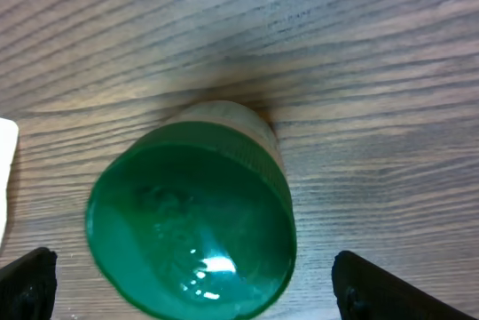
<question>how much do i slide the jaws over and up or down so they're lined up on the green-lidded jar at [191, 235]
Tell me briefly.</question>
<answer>0.003 metres left and 0.016 metres up, then it's aligned.</answer>
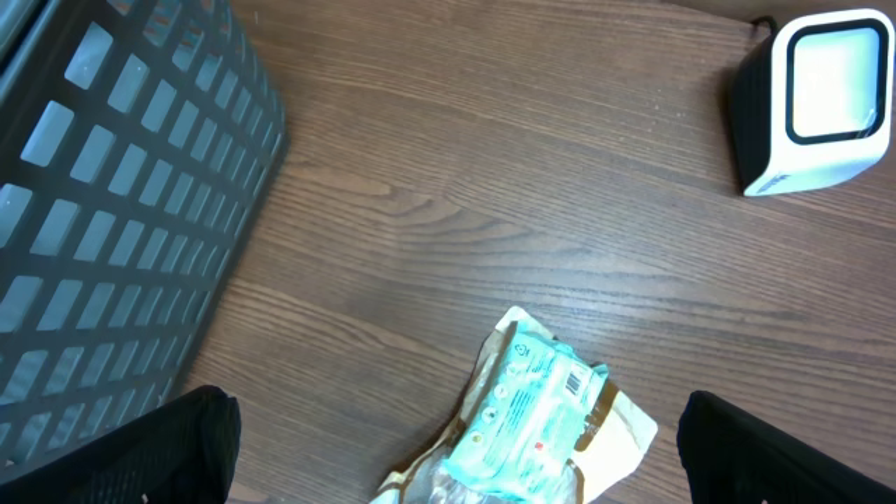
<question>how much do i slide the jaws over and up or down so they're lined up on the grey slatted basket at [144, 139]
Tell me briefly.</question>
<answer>0.157 metres left and 0.023 metres up, then it's aligned.</answer>
